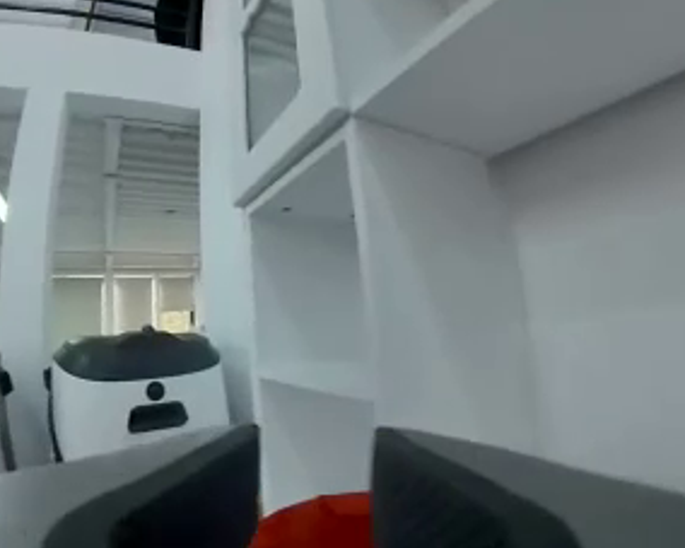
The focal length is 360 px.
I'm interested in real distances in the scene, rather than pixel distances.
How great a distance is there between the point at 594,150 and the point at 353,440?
1.641ft

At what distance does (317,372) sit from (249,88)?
410 millimetres

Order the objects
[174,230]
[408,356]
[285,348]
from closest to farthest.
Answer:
[408,356] → [285,348] → [174,230]

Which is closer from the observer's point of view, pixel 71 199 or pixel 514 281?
pixel 514 281

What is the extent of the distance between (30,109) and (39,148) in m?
0.221

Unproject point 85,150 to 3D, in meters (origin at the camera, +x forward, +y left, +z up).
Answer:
(2.094, 1.778, 0.833)

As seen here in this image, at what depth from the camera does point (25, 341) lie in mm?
1219

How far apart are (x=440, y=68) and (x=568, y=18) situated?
100mm

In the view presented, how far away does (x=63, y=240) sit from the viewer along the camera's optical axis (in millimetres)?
3851

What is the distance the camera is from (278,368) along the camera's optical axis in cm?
48.0

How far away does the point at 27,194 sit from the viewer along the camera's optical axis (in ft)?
4.212

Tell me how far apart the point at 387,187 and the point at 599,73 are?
0.216 metres

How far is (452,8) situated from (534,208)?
31.8 cm

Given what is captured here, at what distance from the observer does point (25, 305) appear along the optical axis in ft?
4.060

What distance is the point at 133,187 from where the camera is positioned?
9.250 ft

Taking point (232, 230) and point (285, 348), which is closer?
point (285, 348)

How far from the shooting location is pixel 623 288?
322 millimetres

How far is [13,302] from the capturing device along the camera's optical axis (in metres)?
1.210

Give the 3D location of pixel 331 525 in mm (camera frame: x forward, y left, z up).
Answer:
(199, 5, -151)

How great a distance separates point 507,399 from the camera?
1.222 feet

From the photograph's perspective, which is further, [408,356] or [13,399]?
[13,399]

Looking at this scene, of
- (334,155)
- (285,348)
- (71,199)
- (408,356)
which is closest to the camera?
(408,356)

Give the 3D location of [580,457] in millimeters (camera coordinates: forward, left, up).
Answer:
(353, -265, -207)
